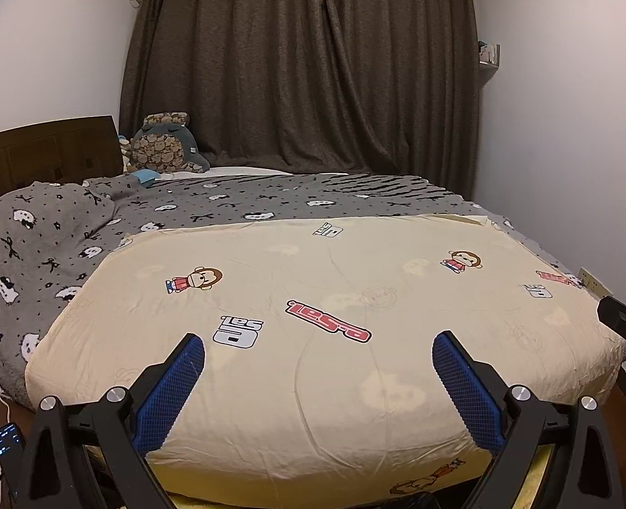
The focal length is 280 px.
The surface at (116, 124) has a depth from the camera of 1.4 m.
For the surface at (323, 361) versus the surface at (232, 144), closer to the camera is the surface at (323, 361).
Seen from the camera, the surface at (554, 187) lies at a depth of 1.1 m.
